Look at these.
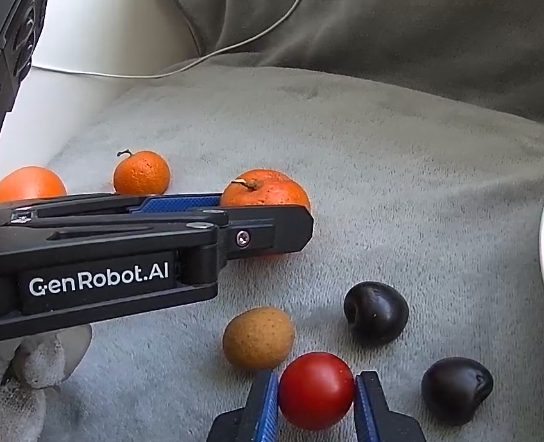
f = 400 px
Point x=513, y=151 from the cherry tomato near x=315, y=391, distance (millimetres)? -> 174 mm
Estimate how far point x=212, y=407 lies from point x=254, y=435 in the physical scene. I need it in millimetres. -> 65 mm
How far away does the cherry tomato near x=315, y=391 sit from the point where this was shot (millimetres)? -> 109 mm
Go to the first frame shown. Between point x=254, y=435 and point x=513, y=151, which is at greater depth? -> Point x=513, y=151
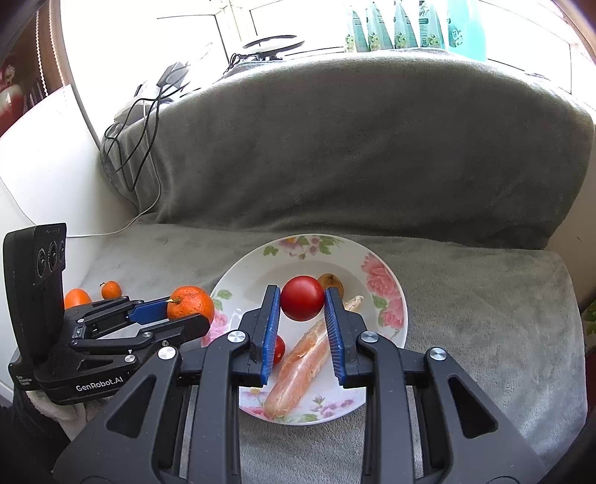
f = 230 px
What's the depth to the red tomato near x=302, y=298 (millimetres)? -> 114 mm
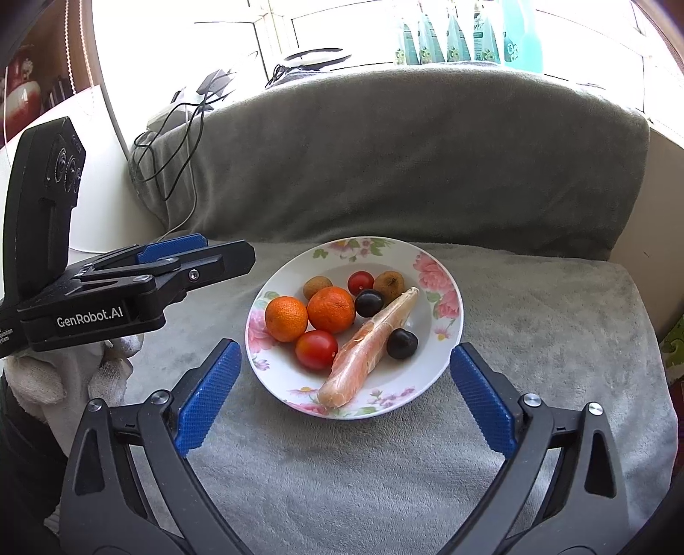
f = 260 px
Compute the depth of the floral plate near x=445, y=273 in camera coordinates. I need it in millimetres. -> 211 mm
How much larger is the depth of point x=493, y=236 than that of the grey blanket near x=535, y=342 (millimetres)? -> 96 mm
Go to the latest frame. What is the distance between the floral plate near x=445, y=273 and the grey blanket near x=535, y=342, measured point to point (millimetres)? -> 103 mm
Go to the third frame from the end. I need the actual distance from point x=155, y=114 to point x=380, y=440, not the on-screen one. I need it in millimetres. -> 329 mm
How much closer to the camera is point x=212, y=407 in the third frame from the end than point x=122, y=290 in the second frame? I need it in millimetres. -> 143 mm
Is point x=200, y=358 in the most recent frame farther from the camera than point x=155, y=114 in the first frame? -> No
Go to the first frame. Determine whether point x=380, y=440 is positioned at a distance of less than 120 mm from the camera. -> Yes
